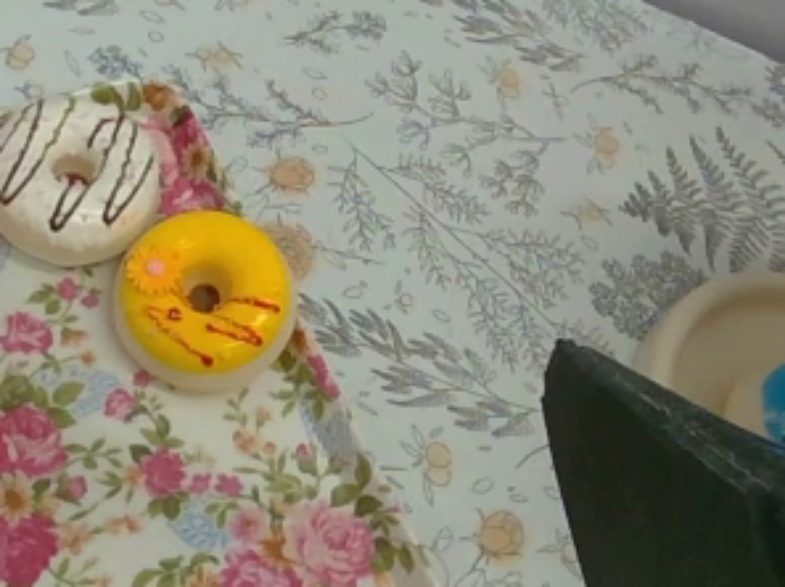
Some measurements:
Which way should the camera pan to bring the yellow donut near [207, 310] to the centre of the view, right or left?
left

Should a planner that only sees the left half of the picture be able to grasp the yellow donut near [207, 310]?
yes

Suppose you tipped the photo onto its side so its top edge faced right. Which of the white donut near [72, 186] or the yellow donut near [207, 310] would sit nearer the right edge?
the white donut

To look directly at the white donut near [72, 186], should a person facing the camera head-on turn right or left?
right

